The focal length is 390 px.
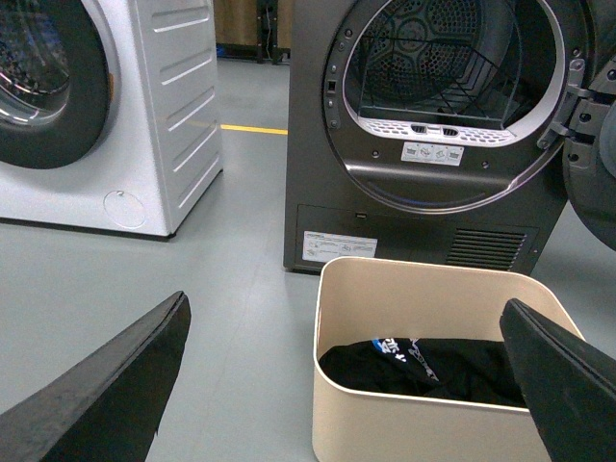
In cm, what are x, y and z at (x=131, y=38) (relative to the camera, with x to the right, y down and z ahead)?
(-36.7, -41.3, 79.3)

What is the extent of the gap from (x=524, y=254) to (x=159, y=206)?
2.978 ft

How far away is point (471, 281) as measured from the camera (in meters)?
0.625

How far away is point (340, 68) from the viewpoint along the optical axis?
70.0cm

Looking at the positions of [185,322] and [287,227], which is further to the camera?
[287,227]

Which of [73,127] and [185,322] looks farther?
[73,127]

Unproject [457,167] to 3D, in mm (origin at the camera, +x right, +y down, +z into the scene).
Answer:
(303, -139, 775)

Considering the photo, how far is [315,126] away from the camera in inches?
29.82

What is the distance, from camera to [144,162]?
3.137 feet

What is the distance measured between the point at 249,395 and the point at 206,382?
0.277 ft

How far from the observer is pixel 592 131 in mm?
673

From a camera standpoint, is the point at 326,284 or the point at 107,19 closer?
the point at 326,284

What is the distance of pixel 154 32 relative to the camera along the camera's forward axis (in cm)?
84.7

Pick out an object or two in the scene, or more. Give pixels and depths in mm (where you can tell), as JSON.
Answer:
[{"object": "white washer", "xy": [165, 115], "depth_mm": 959}, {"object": "black garment", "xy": [433, 370], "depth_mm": 620}, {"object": "grey floor", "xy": [242, 290], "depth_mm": 952}, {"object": "hamper", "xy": [385, 423]}, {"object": "grey dryer", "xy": [308, 144], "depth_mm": 777}]

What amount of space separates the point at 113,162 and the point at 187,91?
282 mm

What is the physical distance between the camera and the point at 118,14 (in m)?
0.769

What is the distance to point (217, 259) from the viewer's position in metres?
1.073
